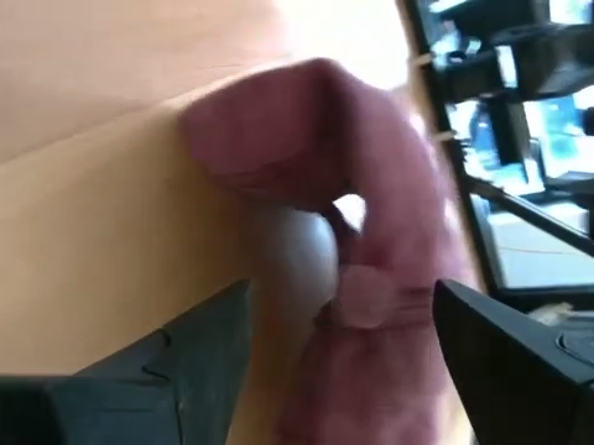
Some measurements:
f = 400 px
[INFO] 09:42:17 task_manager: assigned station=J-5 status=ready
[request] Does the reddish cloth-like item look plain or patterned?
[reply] Mostly plain
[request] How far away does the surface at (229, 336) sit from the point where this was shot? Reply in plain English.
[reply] Roughly 8.3 cm from the viewpoint.
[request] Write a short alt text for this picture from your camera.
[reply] A blurry dark red, cloth-like item lies on a light brown surface in front of two dark gripper fingers.
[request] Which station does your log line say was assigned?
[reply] J-5
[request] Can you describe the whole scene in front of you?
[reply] A dark red, soft-looking item is bunched up on a tan surface, with your two dark gripper fingers at the bottom of the view. At the upper right, past the edge of the surface, there are dark bars or frame-like parts and bright areas. The picture is quite blurry.
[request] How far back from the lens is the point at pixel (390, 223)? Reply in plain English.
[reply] Maybe 14.2 cm.
